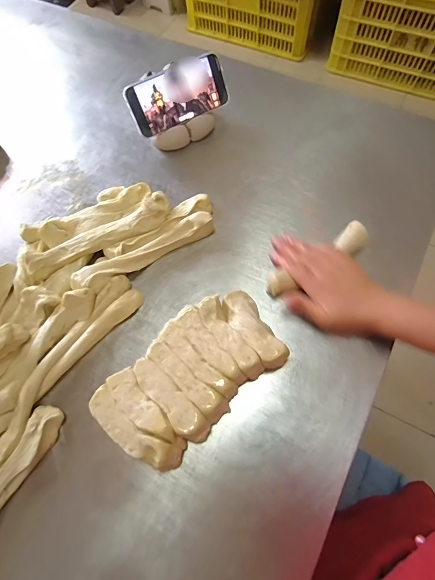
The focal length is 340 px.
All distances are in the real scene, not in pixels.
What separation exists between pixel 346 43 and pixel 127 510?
1.819 m

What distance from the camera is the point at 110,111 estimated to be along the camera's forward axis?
60.4 centimetres

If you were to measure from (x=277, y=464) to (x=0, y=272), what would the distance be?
16.64 inches

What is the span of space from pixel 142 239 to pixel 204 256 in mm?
91

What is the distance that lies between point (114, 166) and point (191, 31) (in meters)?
1.562

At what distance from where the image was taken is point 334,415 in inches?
15.99

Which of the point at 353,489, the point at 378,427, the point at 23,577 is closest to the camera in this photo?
the point at 23,577

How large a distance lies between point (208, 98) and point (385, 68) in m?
1.379

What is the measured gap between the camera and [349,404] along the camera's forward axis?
1.350 feet

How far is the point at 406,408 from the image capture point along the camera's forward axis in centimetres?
103.2

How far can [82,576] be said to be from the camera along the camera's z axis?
370 millimetres

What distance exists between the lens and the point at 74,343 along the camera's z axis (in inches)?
17.15

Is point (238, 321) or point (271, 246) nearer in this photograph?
point (238, 321)

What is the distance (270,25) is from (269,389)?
1.726 meters

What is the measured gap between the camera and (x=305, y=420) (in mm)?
405

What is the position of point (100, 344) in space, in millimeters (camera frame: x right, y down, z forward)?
(-153, 71, 444)

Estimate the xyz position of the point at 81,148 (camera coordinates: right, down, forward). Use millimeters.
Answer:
(-230, -239, 575)

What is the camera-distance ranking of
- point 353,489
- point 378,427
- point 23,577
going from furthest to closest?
point 378,427 → point 353,489 → point 23,577

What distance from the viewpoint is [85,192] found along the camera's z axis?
540mm

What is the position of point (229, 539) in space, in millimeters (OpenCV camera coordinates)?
(13, 267, 365)

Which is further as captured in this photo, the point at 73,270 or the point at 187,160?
the point at 187,160

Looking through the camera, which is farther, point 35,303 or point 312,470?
point 35,303

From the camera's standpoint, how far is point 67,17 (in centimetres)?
73.3
